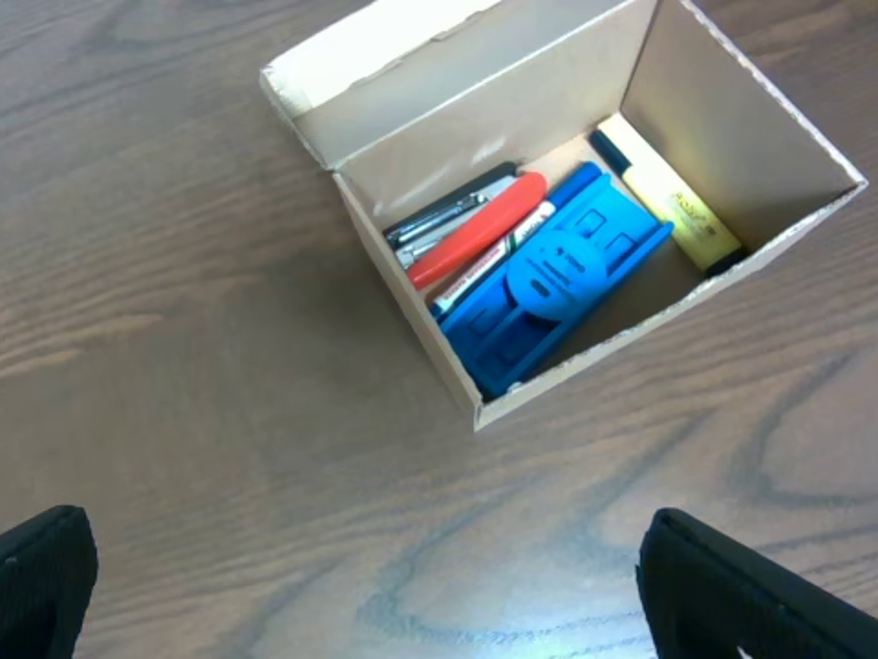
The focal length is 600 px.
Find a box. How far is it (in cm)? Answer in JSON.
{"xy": [439, 88], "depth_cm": 28.5}
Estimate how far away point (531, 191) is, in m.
0.360
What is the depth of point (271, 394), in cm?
37.0
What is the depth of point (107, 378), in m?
0.394
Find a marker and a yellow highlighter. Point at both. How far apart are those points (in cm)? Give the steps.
Marker: at (586, 174), depth ≈ 36.0 cm
Yellow highlighter: at (705, 237), depth ≈ 33.8 cm
Difference in the image plane ≈ 7.3 cm
Depth difference = 36.0 - 33.8 = 2.2 cm
Distance = √(difference in the image plane² + depth difference²) = √(7.3² + 2.2²) = 7.6 cm
